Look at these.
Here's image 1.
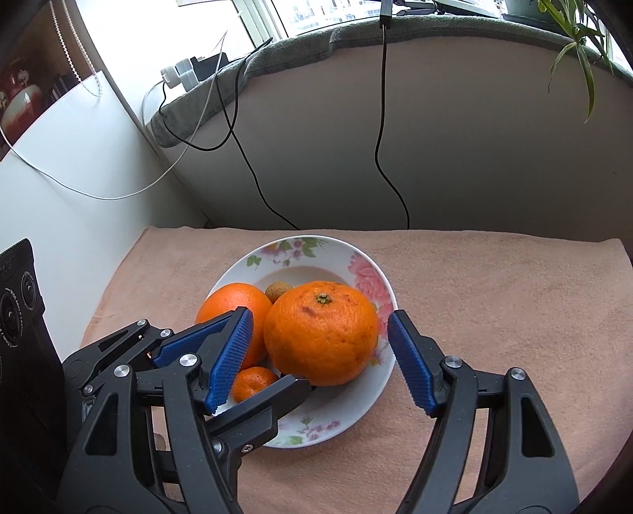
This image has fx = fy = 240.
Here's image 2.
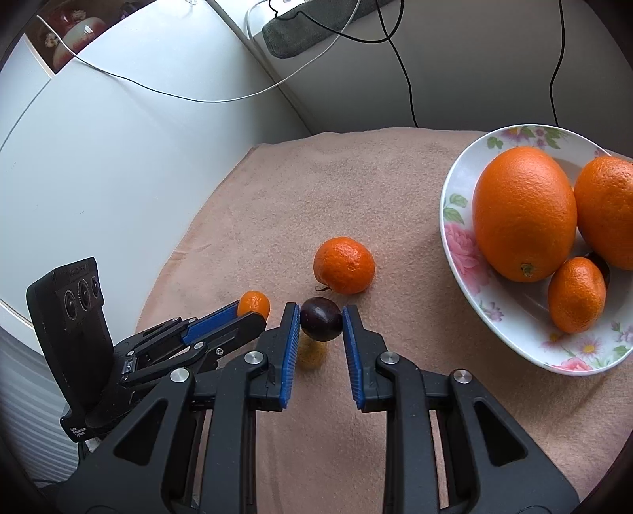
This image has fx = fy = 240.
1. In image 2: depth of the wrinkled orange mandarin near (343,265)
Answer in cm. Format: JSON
{"value_cm": 14.4}
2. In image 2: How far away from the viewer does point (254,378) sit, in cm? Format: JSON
{"value_cm": 7.0}
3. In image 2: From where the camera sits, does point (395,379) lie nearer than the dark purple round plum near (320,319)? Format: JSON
{"value": true}
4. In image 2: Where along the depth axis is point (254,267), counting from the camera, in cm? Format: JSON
{"value_cm": 23.7}
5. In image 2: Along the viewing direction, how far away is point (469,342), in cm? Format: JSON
{"value_cm": 11.1}
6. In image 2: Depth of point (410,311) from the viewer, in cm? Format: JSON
{"value_cm": 14.0}
